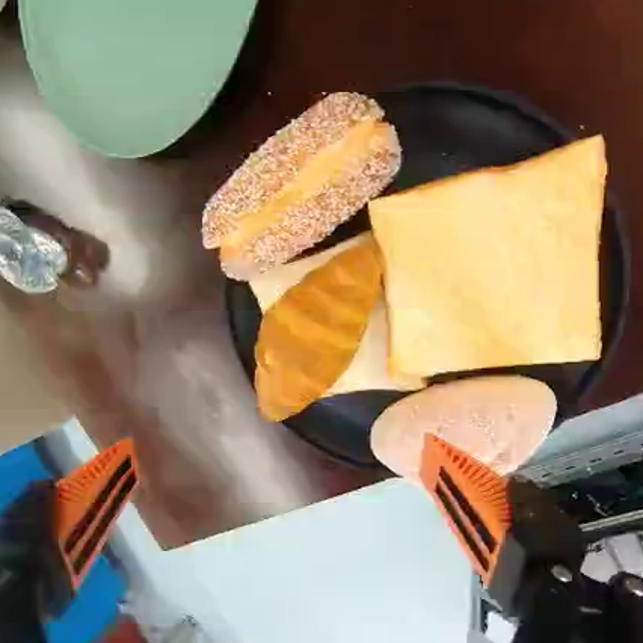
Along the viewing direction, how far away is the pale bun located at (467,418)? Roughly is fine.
197 millimeters

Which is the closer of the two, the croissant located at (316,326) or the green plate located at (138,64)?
the croissant

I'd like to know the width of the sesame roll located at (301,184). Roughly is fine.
61 millimeters

